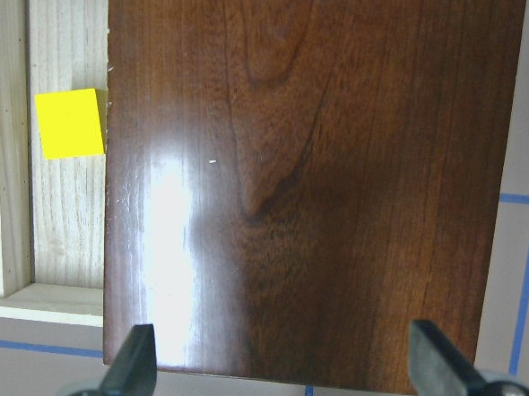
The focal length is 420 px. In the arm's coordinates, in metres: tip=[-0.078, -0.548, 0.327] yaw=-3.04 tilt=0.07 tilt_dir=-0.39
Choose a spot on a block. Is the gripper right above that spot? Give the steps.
Block: at (70, 123)
Going straight down, the gripper lands at: (277, 252)
Gap right in the picture ≈ -0.155 m
Gap up in the picture ≈ 0.093 m
Picture right, in the arm's axes = (cos(yaw), sin(yaw)) = (cos(-3.04), sin(-3.04)) = (-0.995, -0.101)
Picture up, in the arm's axes = (-sin(yaw), cos(yaw)) = (0.101, -0.995)
Move = gap right · picture right + gap up · picture up = -0.155 · (-0.995, -0.101) + 0.093 · (0.101, -0.995) = (0.164, -0.077) m
Target = tip + move = (-0.078, -0.548) + (0.164, -0.077) = (0.086, -0.625) m
Distance to move = √(0.164² + (-0.077)²) = 0.181 m
Lined up (within 0.02 m)? 0.181 ≥ 0.02, so no
